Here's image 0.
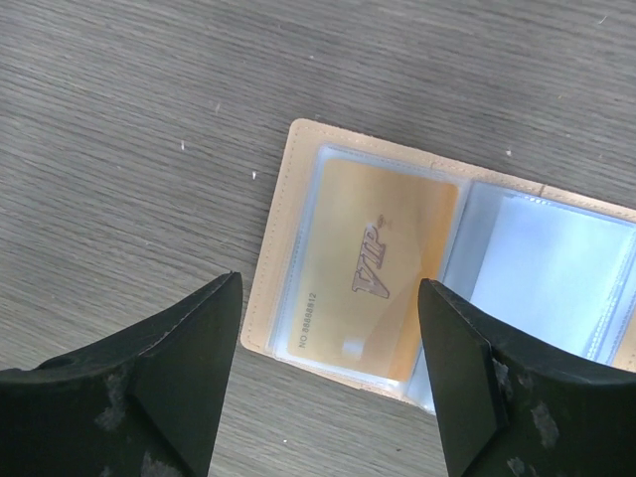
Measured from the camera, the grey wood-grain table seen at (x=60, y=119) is 19.9cm away.
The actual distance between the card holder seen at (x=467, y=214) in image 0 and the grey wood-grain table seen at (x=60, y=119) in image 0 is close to 18.4cm.
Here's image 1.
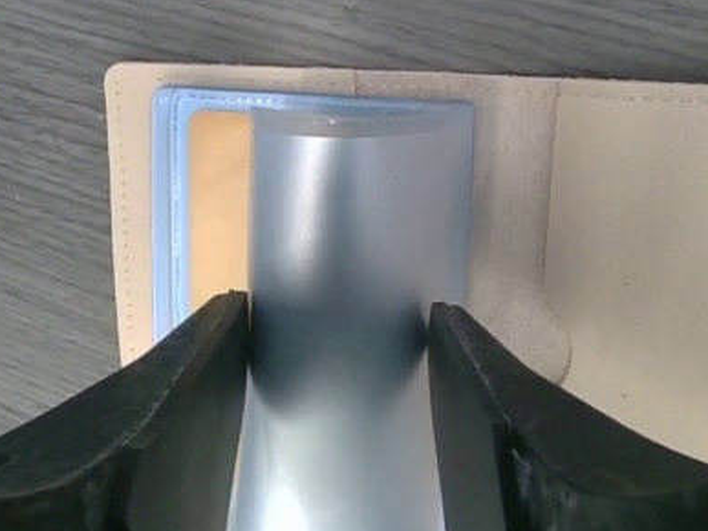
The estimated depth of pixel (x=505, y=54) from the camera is 15.4cm.
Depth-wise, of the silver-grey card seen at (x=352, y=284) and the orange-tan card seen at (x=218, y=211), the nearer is the silver-grey card.
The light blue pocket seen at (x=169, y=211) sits 17.5cm from the camera.
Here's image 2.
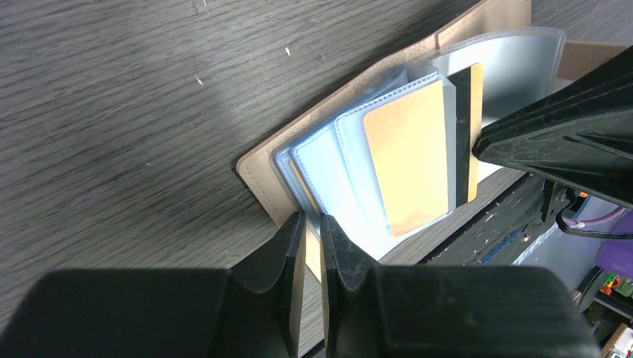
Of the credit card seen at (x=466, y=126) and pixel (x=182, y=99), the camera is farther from the credit card seen at (x=466, y=126).
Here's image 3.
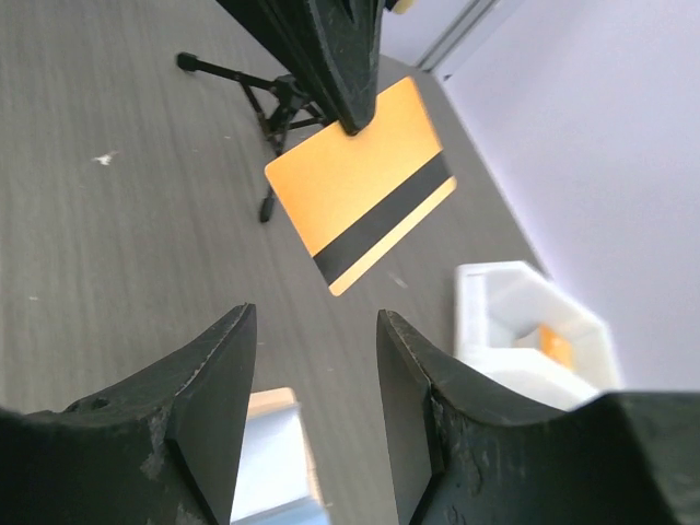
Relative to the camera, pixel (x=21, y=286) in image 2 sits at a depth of 10.0cm.
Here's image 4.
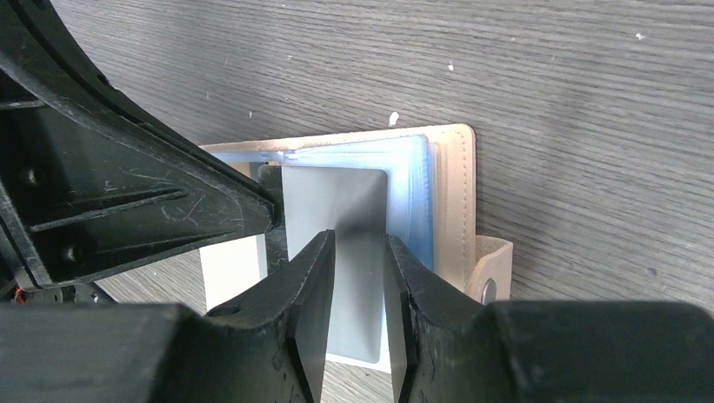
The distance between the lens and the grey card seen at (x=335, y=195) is 15.6cm.
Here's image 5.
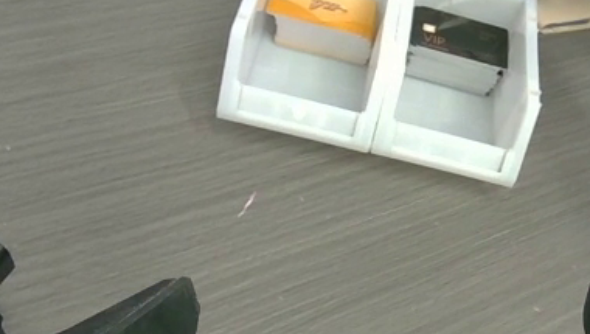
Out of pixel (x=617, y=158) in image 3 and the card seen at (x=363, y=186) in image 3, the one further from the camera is pixel (x=617, y=158) in image 3.
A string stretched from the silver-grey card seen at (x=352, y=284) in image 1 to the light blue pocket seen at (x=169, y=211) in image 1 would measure 5.8cm.
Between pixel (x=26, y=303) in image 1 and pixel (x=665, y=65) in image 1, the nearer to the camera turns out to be pixel (x=665, y=65) in image 1.
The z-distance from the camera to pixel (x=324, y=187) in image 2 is 13.9cm.
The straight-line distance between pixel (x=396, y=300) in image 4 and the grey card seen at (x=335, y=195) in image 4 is 7.3cm.
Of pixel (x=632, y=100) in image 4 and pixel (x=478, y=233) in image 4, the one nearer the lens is pixel (x=632, y=100) in image 4.
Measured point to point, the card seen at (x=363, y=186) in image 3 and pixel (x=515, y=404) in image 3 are 11.7cm apart.
